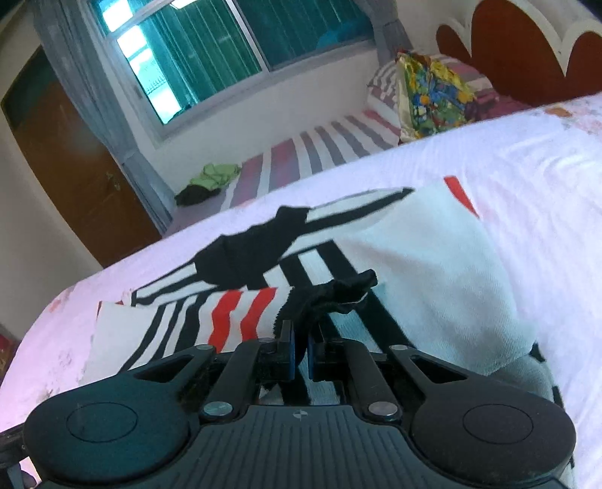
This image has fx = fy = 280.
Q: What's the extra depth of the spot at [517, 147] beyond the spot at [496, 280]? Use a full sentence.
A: Subtracting the depth of the spot at [496, 280] from that of the spot at [517, 147] gives 112mm.
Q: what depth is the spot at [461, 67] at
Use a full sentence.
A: The spot at [461, 67] sits 879mm from the camera.
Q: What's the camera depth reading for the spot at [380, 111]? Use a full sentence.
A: The camera is separated from the spot at [380, 111] by 1318mm.
